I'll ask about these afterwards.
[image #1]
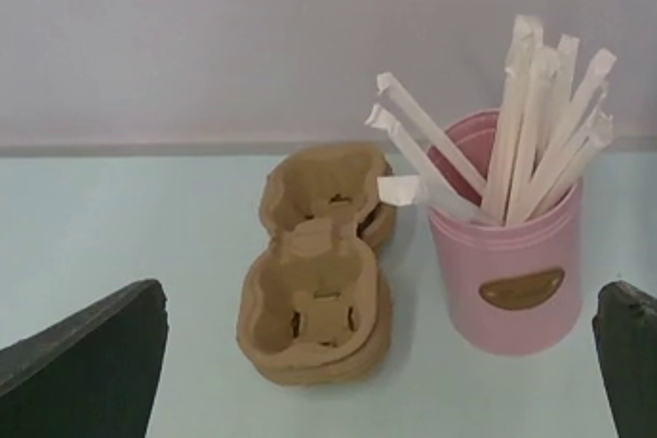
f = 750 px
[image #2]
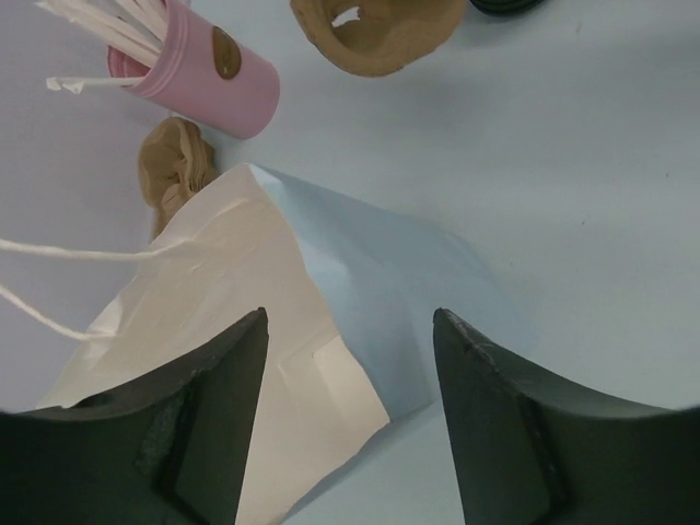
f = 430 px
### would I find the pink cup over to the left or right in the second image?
left

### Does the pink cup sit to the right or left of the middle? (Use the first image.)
right

